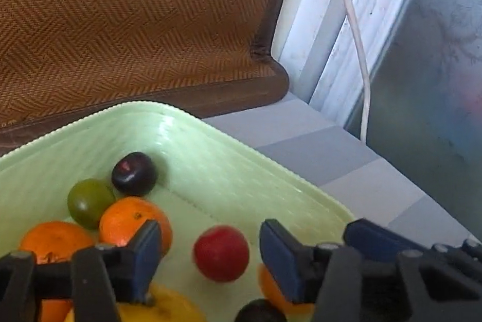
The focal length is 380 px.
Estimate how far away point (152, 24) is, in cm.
35.6
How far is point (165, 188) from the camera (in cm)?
25.7
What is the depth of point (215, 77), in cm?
41.4
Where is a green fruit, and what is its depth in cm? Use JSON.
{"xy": [88, 203], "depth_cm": 20.2}
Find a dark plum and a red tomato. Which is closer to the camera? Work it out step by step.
Dark plum: at (132, 172), depth ~ 22.8 cm
Red tomato: at (221, 253), depth ~ 18.3 cm
Comparison: 18.3 < 22.8
Closer to the camera: red tomato
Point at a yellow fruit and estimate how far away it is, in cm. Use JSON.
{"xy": [173, 313], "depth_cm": 12.4}
